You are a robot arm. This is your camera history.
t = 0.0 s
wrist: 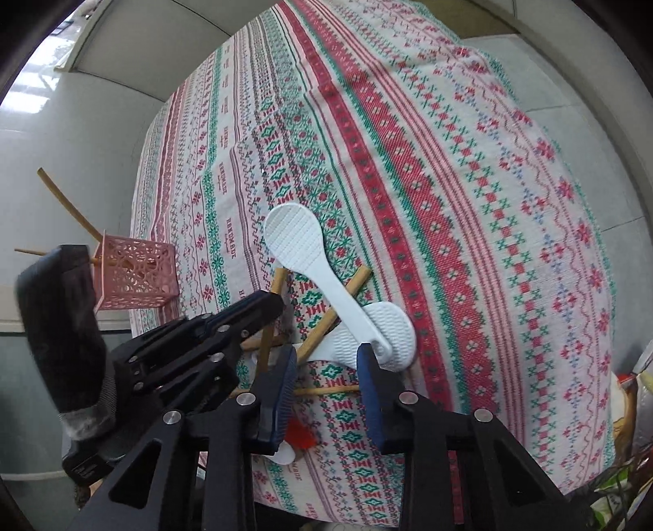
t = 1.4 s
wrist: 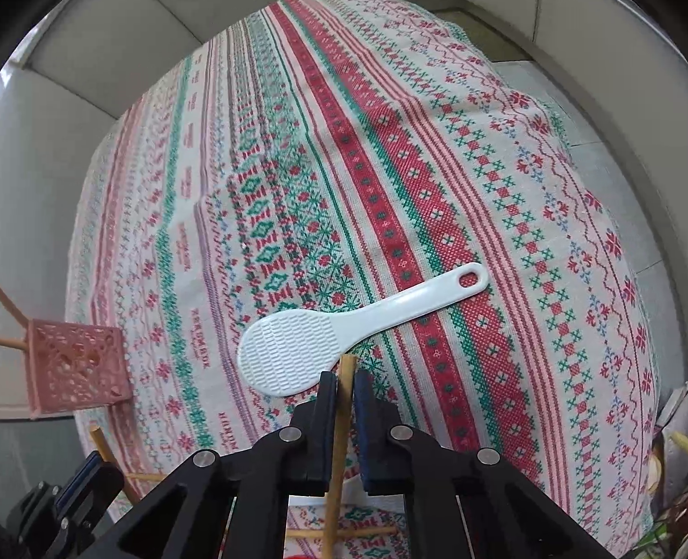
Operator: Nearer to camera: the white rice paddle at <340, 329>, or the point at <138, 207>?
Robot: white rice paddle at <340, 329>
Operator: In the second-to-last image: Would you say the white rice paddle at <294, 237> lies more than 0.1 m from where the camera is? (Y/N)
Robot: Y
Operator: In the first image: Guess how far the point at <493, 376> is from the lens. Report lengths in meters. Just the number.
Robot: 0.121
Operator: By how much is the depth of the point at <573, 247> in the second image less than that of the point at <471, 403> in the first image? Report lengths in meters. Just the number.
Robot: 0.028
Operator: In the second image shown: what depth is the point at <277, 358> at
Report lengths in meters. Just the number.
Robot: 0.133
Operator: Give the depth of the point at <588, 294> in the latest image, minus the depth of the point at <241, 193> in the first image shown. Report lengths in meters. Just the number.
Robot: -0.124
